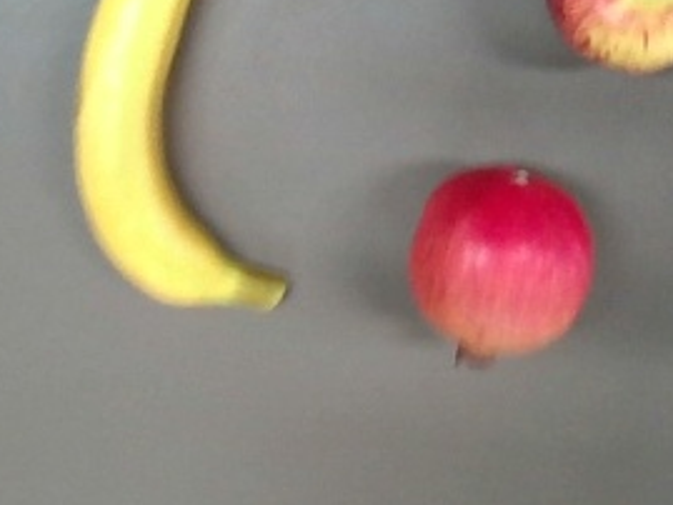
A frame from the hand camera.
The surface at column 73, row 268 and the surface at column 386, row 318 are 0.16 meters apart.
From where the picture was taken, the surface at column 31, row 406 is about 0.49 meters away.
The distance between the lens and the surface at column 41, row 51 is 0.45 meters.
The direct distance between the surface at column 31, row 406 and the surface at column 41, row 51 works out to 0.18 meters.
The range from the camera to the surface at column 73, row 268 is 0.47 meters.
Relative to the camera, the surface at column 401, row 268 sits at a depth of 0.46 meters.
